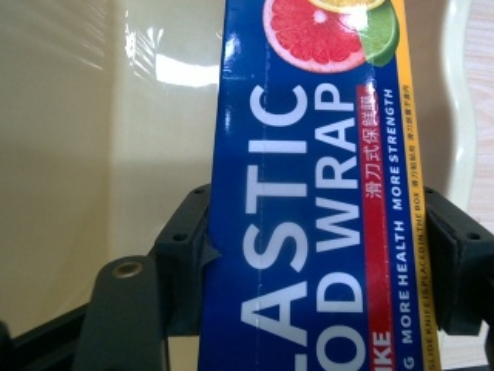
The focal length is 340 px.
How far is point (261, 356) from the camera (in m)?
0.075
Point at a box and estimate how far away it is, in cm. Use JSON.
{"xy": [318, 296], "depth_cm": 7.8}
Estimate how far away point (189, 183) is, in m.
0.248
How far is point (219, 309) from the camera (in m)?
0.077
